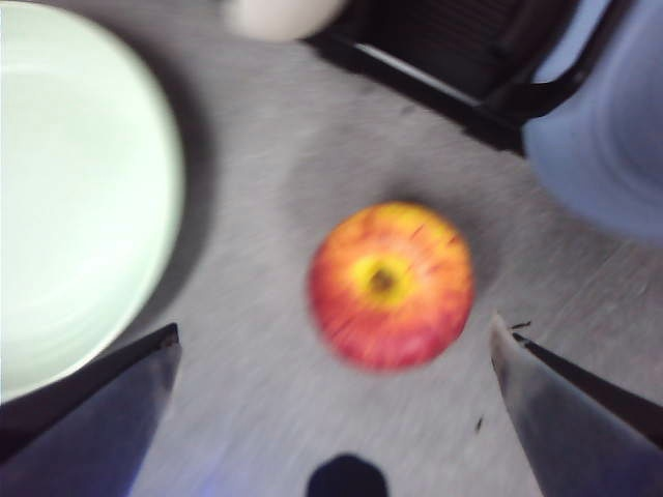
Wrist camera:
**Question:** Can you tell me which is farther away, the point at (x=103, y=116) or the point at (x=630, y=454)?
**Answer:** the point at (x=103, y=116)

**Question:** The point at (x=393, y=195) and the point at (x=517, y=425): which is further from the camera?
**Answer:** the point at (x=393, y=195)

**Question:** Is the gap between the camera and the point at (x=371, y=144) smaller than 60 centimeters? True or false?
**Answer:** true

